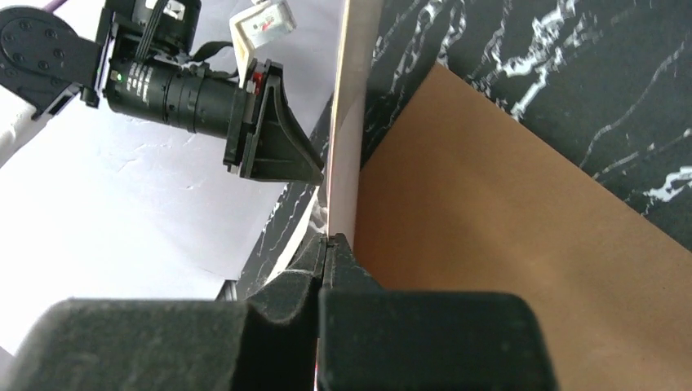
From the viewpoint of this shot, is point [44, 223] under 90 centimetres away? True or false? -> true
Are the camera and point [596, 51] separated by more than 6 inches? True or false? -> true
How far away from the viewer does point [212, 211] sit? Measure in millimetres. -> 546 millimetres
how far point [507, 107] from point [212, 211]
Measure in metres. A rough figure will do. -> 0.44 metres
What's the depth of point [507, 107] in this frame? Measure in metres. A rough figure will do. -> 0.26 metres
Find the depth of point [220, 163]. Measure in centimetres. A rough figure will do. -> 51 centimetres
